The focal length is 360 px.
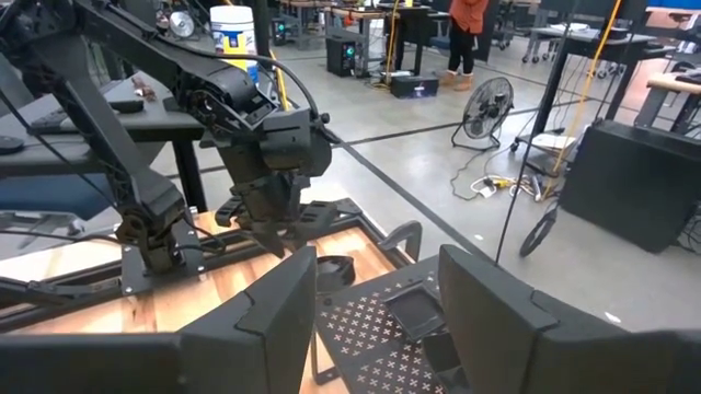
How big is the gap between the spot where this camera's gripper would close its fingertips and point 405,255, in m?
0.556

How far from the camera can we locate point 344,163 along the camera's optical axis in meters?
2.824

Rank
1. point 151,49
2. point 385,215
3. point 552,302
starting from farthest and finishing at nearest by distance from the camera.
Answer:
point 385,215
point 151,49
point 552,302

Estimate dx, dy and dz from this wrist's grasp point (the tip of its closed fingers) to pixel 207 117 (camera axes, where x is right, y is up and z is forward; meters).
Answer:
(-0.165, 0.108, 0.281)

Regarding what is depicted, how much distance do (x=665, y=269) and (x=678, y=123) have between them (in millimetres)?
1006

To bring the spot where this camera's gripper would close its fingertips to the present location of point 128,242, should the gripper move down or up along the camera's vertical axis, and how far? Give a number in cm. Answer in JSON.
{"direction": "down", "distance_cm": 4.7}

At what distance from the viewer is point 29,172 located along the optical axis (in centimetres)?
82.1

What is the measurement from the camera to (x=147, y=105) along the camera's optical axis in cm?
88.1

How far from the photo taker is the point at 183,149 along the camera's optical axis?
137.4cm

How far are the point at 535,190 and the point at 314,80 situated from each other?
3.472 metres

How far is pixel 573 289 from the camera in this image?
1727 millimetres

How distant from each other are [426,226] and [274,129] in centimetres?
185.3

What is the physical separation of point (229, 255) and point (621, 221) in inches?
91.20

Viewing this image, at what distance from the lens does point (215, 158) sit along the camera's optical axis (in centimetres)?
277.7

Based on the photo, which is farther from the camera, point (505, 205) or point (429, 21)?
point (429, 21)

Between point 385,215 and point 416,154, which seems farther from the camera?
point 416,154

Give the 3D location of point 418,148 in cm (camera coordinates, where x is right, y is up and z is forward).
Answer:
(62.6, 44.6, 311.7)

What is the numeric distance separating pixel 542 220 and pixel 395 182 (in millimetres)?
1010

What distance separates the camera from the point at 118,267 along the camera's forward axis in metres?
0.582

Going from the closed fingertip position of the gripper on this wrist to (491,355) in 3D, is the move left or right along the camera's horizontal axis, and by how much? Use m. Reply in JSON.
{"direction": "right", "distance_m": 0.020}

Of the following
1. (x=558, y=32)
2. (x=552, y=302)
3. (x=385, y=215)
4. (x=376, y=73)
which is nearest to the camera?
(x=552, y=302)

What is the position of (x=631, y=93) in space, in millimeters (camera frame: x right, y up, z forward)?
(2070, 770, 2561)

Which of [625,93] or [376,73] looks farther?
[376,73]

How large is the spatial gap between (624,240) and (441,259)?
2.556 meters

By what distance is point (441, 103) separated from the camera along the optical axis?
4205 mm

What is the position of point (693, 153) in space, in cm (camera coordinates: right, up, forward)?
(175.1, 22.9, 177.9)

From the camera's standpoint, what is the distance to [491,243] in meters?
2.015
